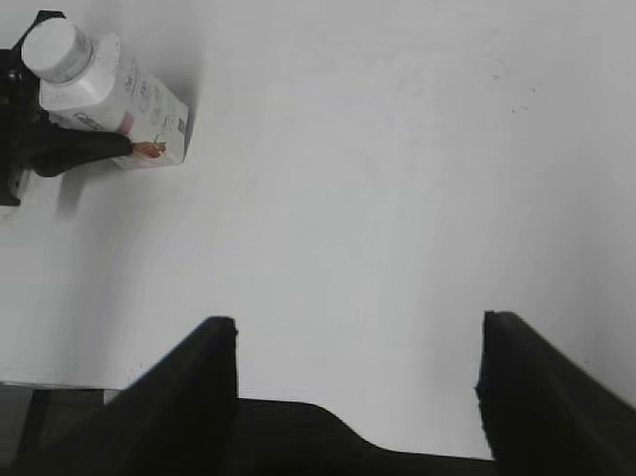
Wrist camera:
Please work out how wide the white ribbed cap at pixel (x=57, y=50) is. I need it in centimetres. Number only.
4.1

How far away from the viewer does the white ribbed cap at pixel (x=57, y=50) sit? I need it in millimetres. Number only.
343

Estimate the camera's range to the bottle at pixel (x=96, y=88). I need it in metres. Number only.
0.359

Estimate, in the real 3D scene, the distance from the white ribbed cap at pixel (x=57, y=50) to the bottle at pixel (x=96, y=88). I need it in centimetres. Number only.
3.0

